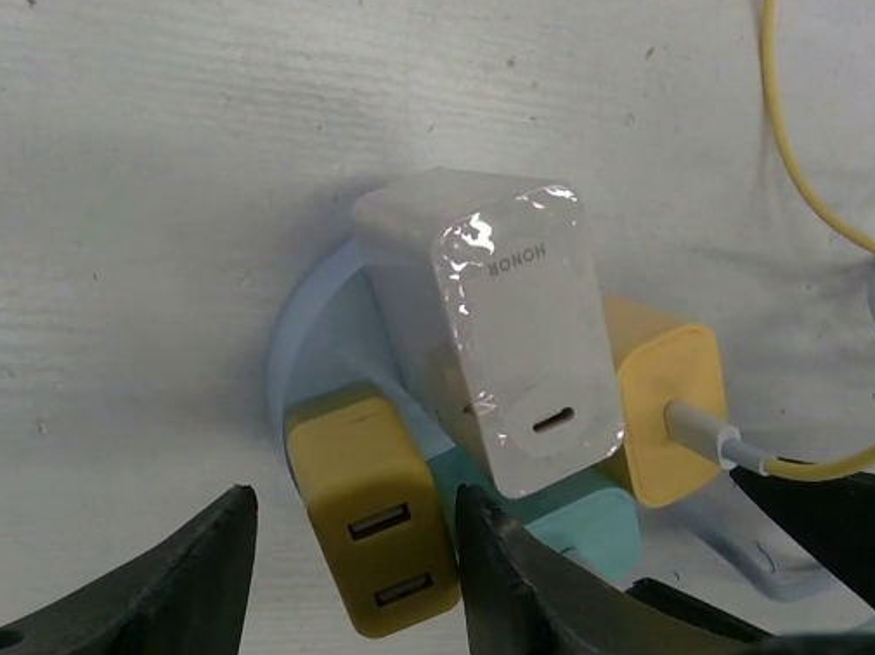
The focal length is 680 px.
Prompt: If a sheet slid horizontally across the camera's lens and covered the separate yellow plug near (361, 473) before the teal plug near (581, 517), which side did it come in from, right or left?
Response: Left

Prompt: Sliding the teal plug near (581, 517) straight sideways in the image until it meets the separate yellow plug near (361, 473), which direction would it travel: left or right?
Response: Left

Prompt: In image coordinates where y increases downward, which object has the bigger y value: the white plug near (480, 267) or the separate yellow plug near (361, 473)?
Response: The separate yellow plug

